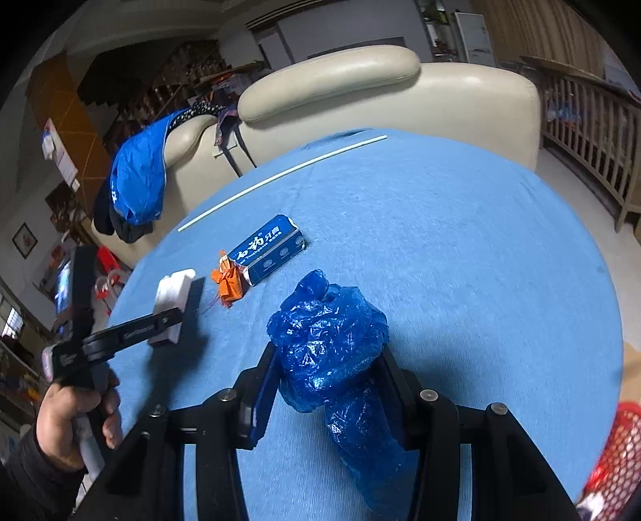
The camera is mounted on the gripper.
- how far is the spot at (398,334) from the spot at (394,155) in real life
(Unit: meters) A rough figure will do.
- 0.39 meters.
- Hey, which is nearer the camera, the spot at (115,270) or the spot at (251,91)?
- The spot at (251,91).
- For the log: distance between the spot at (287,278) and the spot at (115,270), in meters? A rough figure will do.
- 2.03 meters.
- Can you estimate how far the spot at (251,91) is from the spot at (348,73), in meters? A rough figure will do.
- 0.29 meters.
